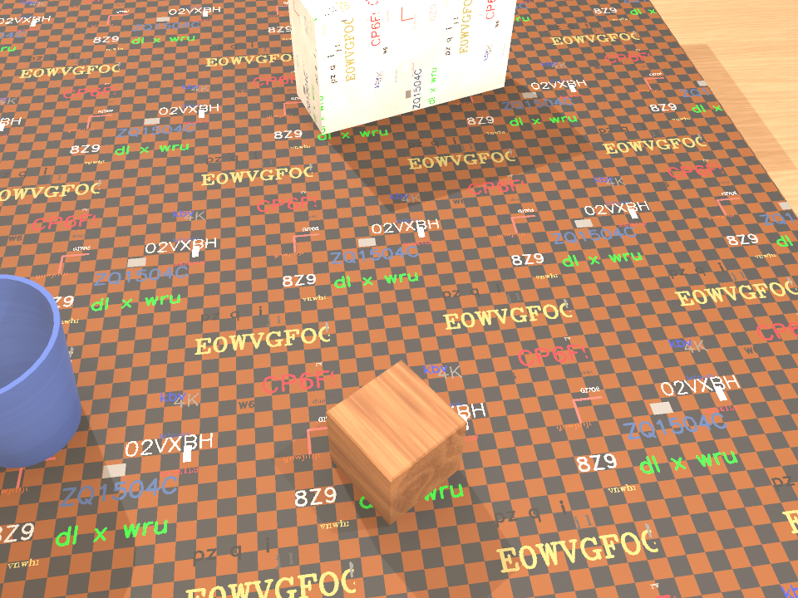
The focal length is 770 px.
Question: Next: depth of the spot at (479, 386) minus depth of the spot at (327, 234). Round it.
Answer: approximately -8 centimeters

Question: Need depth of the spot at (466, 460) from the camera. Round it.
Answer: approximately 45 centimeters

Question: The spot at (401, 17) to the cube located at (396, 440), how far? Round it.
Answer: approximately 35 centimeters

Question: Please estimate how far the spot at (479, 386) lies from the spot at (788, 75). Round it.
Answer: approximately 204 centimeters

